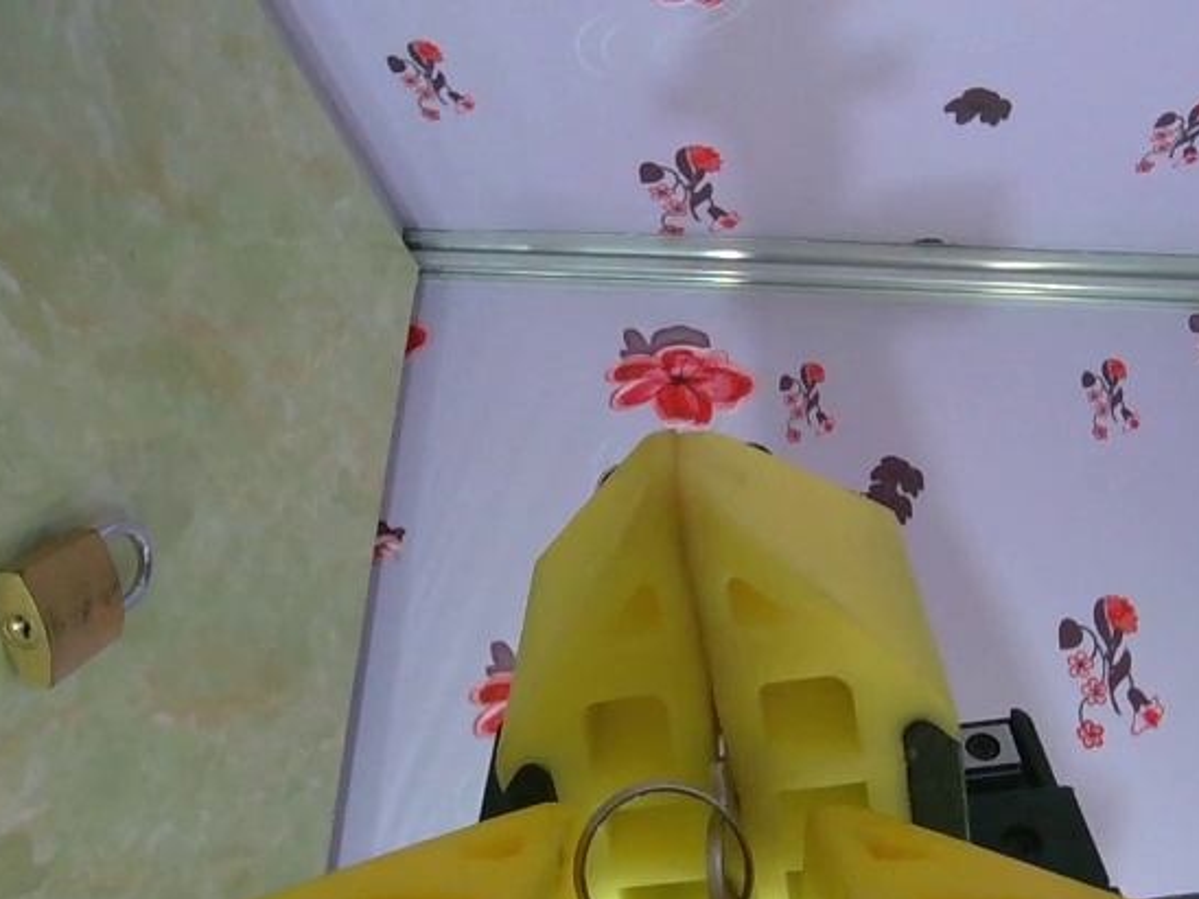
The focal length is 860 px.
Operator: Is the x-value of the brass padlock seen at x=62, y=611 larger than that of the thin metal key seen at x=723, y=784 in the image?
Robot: no
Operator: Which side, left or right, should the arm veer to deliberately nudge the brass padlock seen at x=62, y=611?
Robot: left
